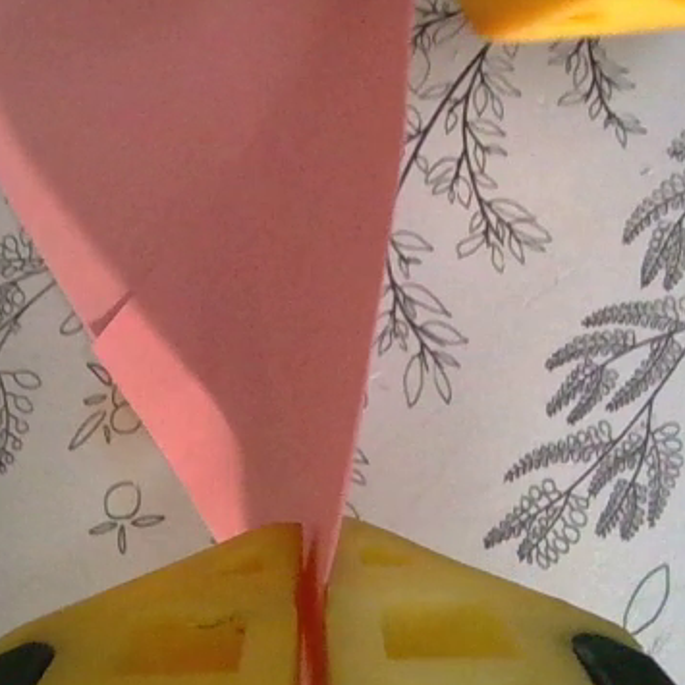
Query: What's the left-right and up-down distance between where the gripper is pointing and the pink paper seen at <178, 97>?
Result: 0.9 inches left and 1.7 inches up.
Query: How much more forward travel do the fingers need to be level with the pink paper seen at <178, 97>?
Result: Approximately 2.6 inches.
